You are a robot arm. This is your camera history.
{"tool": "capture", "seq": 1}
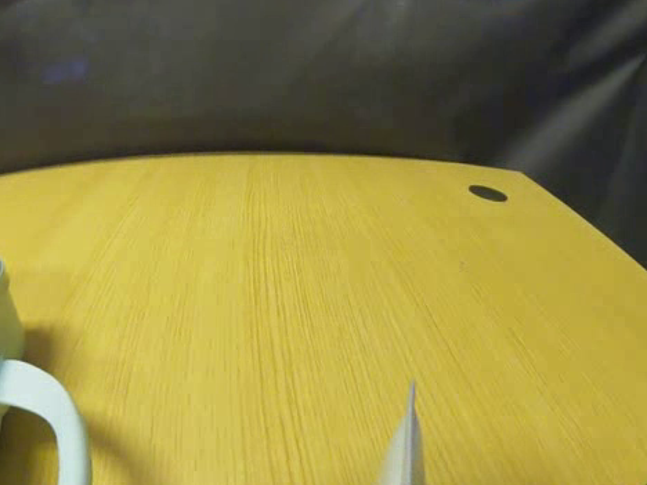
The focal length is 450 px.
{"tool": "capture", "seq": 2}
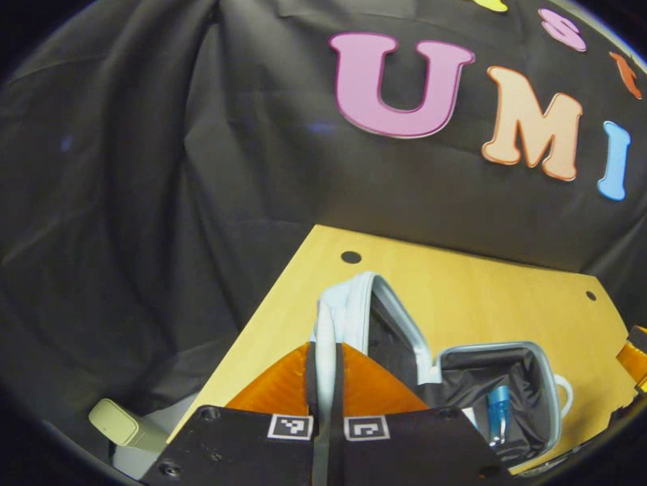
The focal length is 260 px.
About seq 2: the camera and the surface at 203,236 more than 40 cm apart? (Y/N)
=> Y
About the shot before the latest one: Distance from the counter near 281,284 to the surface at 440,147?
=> approx 44.8 cm
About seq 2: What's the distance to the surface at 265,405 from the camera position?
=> I'd estimate 7.4 cm.
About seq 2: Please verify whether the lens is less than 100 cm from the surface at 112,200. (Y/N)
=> Y
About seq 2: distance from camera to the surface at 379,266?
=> Approximately 64.5 cm.
